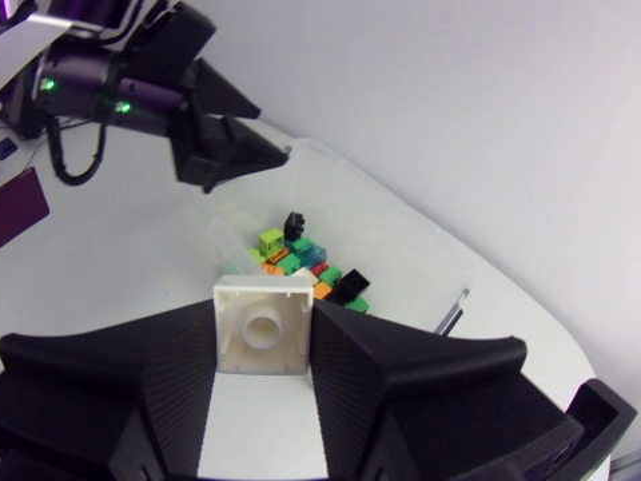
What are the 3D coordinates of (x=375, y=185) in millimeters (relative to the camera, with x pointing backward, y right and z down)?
(-349, 66, -64)

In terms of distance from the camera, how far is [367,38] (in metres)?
0.47

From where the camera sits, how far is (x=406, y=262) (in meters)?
0.35

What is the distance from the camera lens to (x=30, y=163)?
19.95 inches

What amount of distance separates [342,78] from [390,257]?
0.39 m

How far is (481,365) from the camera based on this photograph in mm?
44

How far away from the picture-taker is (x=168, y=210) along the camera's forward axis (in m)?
0.49

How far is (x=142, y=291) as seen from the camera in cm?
38.6

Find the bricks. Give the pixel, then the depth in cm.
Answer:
(306,254), 44.4 cm

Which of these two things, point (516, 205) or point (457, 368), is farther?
point (516, 205)

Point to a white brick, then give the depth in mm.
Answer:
(263, 328), 94 mm

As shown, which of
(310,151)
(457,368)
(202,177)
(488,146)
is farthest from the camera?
(488,146)

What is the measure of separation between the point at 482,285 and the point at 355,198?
1.088 ft

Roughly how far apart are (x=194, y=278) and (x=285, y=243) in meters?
0.15

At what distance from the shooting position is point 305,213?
17.68 inches

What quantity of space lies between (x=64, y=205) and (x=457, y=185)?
0.78m

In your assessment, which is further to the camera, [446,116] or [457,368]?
[446,116]

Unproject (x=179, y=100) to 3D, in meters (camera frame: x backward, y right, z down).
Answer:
(-0.177, -0.094, -0.097)

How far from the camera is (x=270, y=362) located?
95 mm
